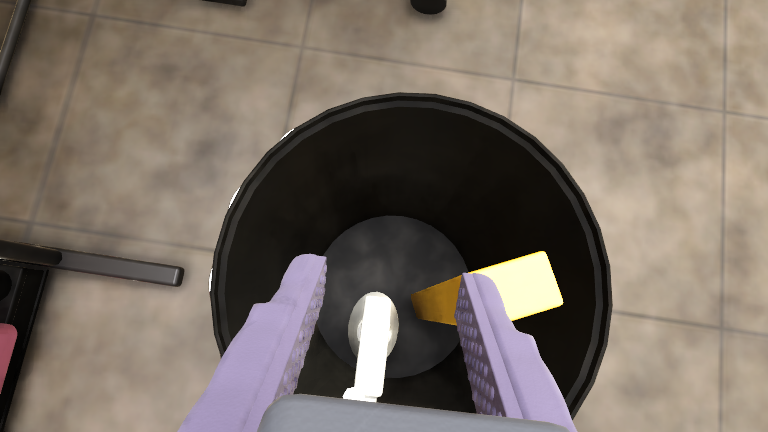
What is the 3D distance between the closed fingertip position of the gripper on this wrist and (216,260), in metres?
0.23

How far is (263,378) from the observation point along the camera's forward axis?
0.10m

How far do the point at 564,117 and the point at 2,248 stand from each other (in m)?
0.76

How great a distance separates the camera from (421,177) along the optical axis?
0.54 metres

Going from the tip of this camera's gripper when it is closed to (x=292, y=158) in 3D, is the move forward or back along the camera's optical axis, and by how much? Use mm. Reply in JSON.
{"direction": "forward", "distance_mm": 230}

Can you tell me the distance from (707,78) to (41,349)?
41.42 inches

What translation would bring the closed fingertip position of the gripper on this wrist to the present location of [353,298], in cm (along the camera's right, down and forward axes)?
(-4.5, 9.1, 50.6)

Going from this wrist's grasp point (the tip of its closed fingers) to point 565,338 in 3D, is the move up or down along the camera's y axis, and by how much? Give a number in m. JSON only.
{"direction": "down", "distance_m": 0.077}

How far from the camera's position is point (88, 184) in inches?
27.42

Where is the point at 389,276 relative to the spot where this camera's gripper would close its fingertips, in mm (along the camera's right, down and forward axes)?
(5, 61, 514)

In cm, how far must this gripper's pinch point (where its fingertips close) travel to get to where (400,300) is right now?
51.7

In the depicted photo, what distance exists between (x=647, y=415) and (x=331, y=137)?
0.58 m

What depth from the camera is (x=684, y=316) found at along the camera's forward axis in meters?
0.69

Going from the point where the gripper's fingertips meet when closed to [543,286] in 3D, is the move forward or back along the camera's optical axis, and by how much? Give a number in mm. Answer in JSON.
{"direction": "forward", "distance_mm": 126}

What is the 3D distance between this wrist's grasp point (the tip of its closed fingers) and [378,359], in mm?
250

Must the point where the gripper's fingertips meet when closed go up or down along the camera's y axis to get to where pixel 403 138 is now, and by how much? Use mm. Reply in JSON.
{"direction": "up", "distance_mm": 96}

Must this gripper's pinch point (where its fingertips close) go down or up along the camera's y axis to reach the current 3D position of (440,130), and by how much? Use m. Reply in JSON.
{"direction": "up", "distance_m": 0.100}

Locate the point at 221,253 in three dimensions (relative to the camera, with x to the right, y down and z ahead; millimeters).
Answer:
(-122, 28, 363)

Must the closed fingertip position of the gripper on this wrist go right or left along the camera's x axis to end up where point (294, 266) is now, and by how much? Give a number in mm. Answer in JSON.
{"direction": "left", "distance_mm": 31}

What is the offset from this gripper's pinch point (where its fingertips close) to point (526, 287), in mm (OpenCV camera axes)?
(84, 19, 126)
